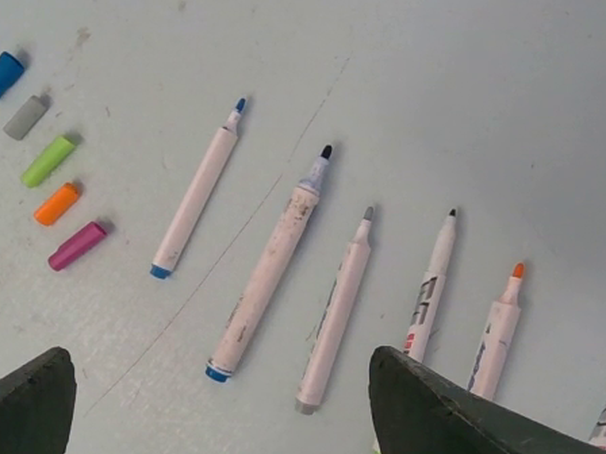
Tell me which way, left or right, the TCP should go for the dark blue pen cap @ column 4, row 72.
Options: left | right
left
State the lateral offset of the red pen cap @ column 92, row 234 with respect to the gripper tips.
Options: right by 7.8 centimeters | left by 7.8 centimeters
left by 7.8 centimeters
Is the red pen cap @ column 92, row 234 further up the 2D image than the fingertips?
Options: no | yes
yes
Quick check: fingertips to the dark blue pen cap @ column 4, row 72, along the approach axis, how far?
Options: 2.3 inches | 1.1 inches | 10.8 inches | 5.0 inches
10.8 inches
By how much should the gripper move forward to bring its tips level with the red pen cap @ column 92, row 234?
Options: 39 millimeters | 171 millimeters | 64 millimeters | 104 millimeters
171 millimeters
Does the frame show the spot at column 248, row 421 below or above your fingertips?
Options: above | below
below
